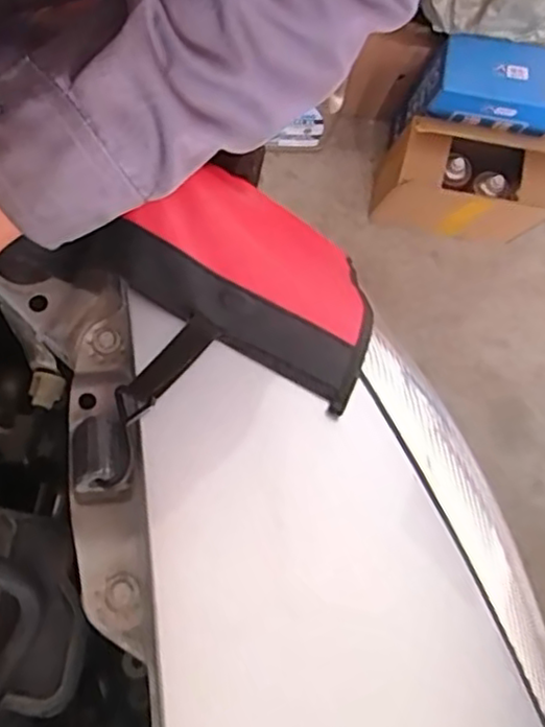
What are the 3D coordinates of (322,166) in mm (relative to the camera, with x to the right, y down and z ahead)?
(98, -415, 1427)

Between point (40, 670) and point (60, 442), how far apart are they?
24.3cm

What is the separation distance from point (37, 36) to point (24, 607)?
0.320 meters

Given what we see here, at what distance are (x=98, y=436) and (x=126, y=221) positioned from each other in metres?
0.135

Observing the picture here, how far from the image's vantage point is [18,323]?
43.6cm

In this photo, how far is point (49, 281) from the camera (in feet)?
1.413

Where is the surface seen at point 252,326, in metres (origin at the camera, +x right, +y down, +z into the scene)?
(-0.013, -0.023, 0.398)

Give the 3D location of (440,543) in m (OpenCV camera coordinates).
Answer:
(0.080, 0.086, 0.375)

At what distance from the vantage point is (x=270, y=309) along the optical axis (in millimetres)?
411

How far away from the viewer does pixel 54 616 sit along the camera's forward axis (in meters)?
0.385

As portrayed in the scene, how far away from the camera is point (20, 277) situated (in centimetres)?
42.7

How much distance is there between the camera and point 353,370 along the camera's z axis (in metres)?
0.409

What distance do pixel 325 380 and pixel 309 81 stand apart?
0.525 feet

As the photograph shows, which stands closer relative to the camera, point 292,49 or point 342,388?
point 292,49

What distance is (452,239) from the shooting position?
140.5cm

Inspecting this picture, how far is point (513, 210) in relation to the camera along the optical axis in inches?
49.57

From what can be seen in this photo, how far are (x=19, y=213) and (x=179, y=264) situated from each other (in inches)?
5.08

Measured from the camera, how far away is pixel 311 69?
0.310m

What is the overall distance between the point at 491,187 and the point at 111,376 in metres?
1.048
